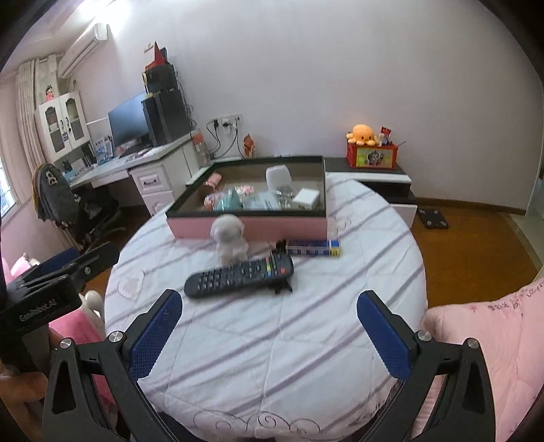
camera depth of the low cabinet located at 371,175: 114.5 cm.
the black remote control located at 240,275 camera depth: 26.7 cm.
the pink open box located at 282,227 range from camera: 31.5 cm.
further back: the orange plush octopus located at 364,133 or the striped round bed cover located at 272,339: The orange plush octopus.
